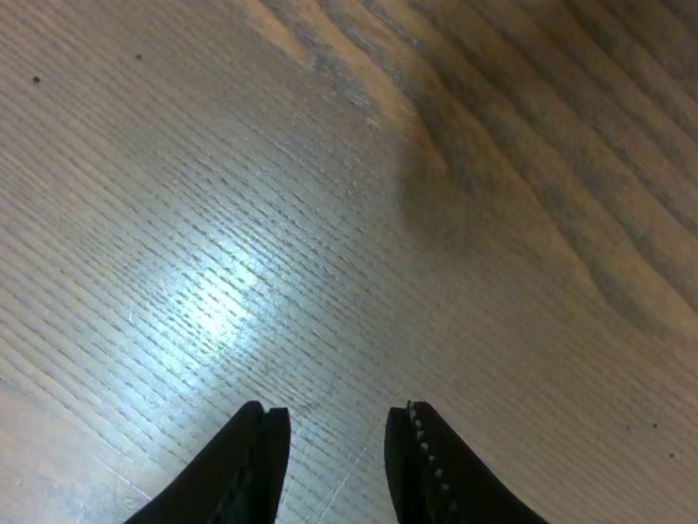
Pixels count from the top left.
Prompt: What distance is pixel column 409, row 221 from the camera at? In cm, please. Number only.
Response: 17.6

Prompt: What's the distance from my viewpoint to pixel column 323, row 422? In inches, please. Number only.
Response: 7.9

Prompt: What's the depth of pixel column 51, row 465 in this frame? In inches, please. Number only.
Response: 8.4

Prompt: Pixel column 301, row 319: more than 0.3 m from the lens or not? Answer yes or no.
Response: no

